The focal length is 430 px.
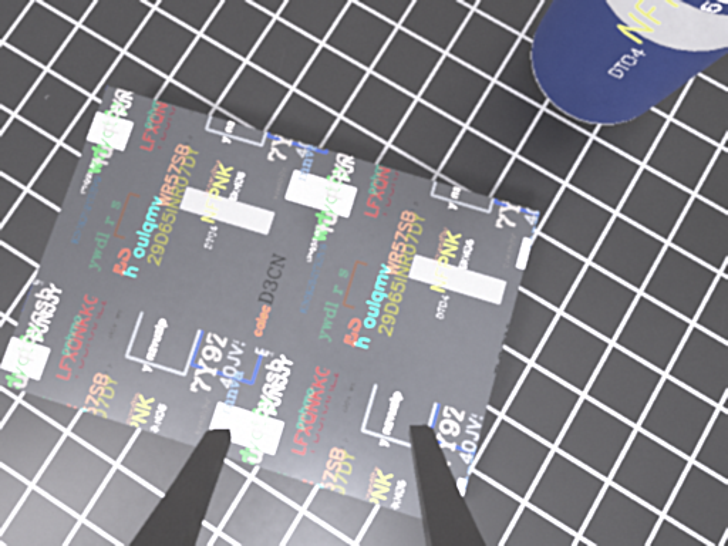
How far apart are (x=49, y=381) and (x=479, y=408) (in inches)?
7.87

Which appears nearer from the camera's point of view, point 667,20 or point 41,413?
point 667,20

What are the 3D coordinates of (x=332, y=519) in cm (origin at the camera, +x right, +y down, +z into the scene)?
(-1.6, 12.0, 20.7)

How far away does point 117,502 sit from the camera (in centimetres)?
20.9

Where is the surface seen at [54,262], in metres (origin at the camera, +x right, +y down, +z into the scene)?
(-0.148, -0.005, 0.204)

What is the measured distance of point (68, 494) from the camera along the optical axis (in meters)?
0.209

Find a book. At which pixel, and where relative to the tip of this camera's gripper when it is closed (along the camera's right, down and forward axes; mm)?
(270, 299), offset (-32, -30, 87)

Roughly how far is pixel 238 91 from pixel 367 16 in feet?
0.268

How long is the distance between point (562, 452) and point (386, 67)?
21.8cm

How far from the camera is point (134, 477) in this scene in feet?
0.689

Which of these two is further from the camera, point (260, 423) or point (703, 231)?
point (703, 231)

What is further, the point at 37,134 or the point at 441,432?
the point at 37,134

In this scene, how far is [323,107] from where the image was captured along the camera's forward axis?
228mm

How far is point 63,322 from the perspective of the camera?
20.1 cm

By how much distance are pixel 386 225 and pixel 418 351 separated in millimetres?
62

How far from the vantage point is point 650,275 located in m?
0.218

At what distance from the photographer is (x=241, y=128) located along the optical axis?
20.9 centimetres

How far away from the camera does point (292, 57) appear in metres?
0.231
